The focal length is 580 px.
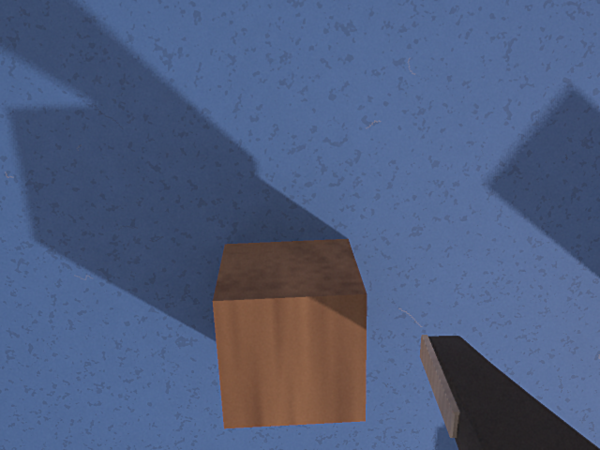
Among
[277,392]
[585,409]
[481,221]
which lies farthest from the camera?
[585,409]

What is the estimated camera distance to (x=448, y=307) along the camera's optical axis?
0.491 feet

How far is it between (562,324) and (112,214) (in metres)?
0.12

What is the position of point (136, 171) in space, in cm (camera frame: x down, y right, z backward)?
(-1.2, -3.8, -13.4)

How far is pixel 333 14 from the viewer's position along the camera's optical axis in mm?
125

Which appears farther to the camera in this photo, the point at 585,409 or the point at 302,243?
the point at 585,409

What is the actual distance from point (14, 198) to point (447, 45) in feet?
0.34

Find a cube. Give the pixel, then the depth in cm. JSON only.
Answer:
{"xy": [291, 334], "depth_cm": 11.6}

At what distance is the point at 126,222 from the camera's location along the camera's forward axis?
5.45 inches

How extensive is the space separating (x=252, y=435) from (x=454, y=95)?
10.4 cm

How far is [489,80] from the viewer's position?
13.1 cm

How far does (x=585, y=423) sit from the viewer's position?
16.4 cm

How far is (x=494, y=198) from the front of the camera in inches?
5.52

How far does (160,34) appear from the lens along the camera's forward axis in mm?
124

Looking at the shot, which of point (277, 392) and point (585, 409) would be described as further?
point (585, 409)

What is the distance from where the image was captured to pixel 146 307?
14.6 cm

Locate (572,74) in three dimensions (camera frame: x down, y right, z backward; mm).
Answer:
(-34, 61, -131)

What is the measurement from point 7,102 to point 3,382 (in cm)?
7.3
